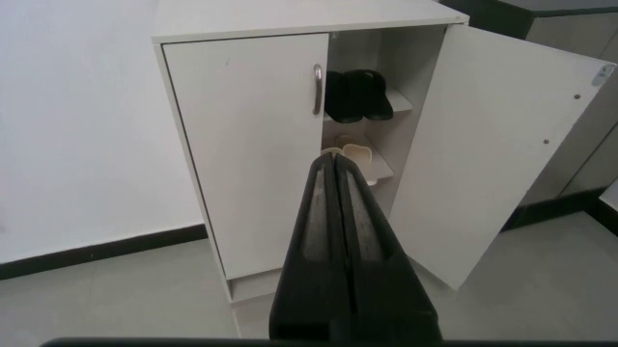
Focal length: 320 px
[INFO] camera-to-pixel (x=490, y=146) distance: 59 centimeters
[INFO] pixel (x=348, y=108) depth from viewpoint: 67 centimeters
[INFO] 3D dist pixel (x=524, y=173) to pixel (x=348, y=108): 35 centimeters
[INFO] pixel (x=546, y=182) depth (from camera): 104 centimeters
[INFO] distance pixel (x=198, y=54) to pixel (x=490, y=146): 53 centimeters
